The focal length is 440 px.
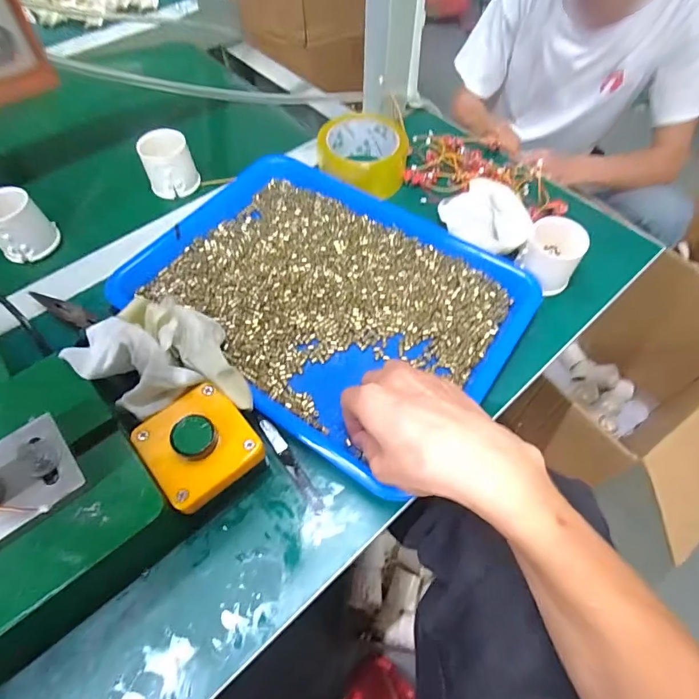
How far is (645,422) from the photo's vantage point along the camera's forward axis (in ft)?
3.39

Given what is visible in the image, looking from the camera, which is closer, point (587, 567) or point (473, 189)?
point (587, 567)

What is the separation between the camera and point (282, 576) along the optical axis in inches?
12.15

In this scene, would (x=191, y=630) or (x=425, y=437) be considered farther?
(x=191, y=630)

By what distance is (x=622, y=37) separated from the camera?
803mm

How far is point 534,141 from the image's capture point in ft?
3.30

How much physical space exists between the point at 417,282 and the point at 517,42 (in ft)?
2.57

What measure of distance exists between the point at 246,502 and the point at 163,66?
69.9 centimetres

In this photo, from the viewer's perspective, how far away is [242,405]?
322mm

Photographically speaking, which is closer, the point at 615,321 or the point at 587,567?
the point at 587,567

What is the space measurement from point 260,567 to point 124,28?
76.0 cm

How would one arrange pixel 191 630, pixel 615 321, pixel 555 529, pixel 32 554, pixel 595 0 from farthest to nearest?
pixel 615 321
pixel 595 0
pixel 191 630
pixel 32 554
pixel 555 529

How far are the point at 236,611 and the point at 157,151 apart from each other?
1.448ft

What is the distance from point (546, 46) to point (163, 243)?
87.1 centimetres

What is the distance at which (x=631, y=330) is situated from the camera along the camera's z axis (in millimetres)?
976

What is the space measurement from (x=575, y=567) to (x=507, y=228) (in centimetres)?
32.9

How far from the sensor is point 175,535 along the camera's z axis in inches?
12.72

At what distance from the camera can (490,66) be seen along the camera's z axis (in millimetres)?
943

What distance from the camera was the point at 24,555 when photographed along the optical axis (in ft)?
0.84

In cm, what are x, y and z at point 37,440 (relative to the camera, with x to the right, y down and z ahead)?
(-19.8, 5.8, 28.1)

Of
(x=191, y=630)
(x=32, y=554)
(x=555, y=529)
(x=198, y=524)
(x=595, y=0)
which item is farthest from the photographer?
(x=595, y=0)

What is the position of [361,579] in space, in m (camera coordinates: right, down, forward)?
(0.019, 0.381, 0.731)

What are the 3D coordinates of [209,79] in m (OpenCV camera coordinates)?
(-0.238, -0.460, 0.753)
